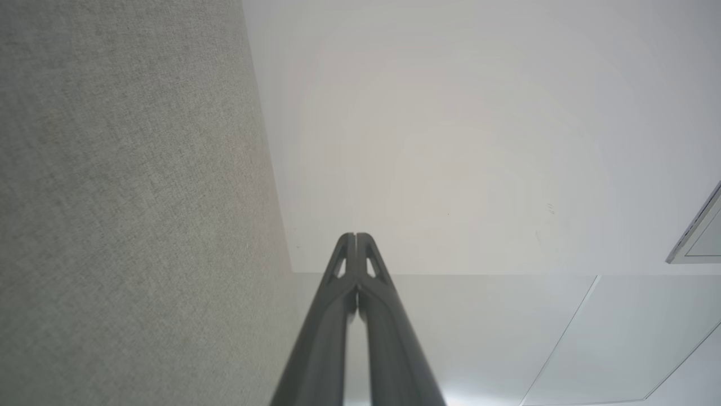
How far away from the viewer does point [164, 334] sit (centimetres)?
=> 17.6 cm.
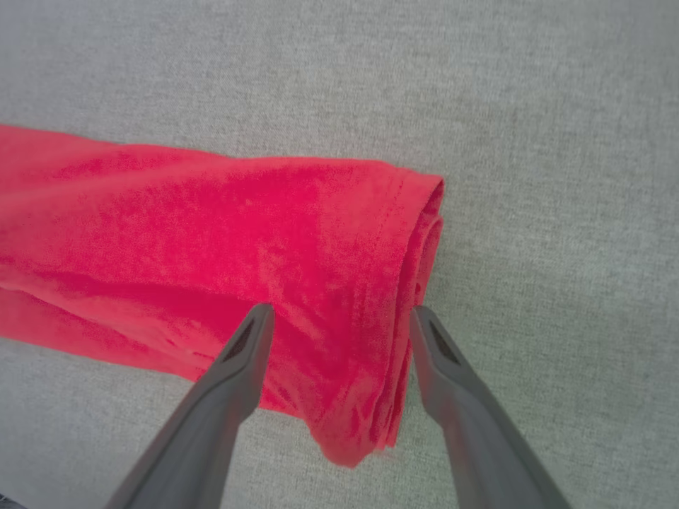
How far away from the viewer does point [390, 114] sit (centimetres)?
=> 16.5 cm.
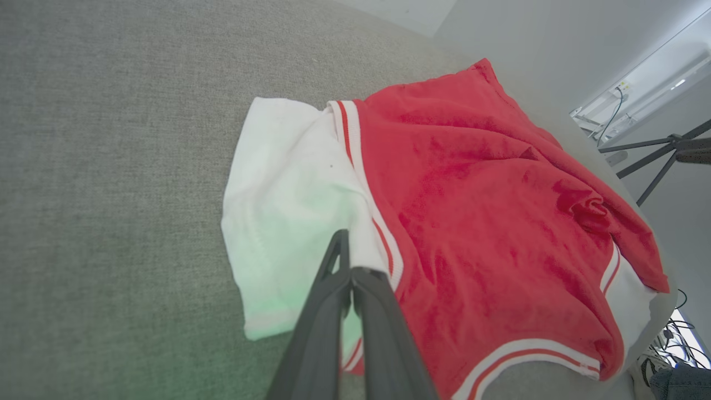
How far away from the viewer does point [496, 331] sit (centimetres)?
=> 16.0 cm.
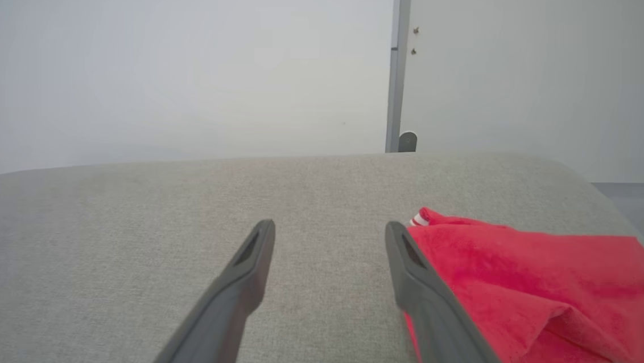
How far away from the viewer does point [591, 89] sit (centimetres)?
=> 61.0 cm.
